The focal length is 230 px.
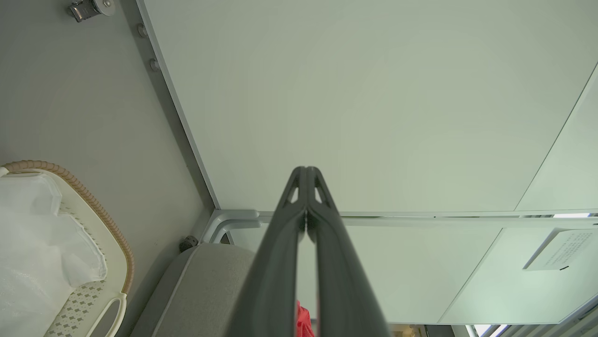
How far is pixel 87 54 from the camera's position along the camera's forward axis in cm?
50.3

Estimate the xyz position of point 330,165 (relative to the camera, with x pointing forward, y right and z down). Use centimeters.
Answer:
(82.3, 10.9, -4.9)

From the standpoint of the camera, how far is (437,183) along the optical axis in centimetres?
82.8

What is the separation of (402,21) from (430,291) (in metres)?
1.304

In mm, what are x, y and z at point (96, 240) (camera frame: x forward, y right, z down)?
(420, -395, 119)

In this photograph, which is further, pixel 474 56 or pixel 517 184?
pixel 517 184

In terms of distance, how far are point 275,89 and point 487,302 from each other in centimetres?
159.0

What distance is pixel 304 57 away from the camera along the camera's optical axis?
62.2 cm

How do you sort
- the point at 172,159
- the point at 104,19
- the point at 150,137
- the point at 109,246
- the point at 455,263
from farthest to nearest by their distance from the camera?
the point at 455,263 → the point at 172,159 → the point at 150,137 → the point at 104,19 → the point at 109,246

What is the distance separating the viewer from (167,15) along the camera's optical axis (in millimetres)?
572

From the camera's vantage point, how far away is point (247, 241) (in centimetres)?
107.5

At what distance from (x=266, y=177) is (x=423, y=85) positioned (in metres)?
0.594

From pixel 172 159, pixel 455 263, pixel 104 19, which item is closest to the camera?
pixel 104 19

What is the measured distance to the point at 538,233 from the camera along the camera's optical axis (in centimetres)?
89.2

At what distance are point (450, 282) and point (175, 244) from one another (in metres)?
1.334

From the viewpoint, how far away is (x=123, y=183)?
1.989ft

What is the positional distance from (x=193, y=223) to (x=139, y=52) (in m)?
0.633

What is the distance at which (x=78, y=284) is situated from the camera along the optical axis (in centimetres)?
41.1

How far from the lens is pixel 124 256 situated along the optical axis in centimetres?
44.1

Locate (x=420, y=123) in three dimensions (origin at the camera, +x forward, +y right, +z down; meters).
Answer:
(0.700, 0.372, -0.173)

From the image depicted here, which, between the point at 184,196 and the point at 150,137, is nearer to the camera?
the point at 150,137

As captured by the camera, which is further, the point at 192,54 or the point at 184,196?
the point at 184,196

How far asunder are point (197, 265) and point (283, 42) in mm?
693
